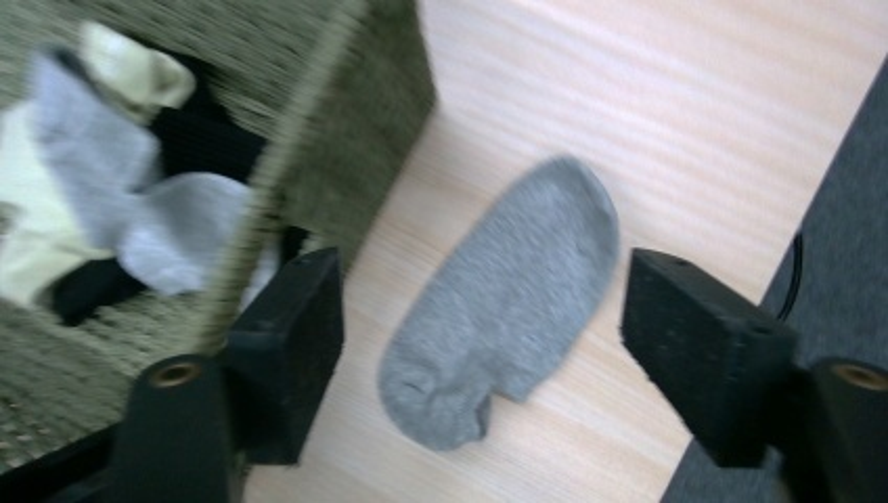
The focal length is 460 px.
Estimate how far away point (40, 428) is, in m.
0.243
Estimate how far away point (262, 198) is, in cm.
12.3
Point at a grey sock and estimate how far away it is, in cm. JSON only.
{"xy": [507, 300], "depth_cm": 23.5}
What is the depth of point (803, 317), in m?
0.853
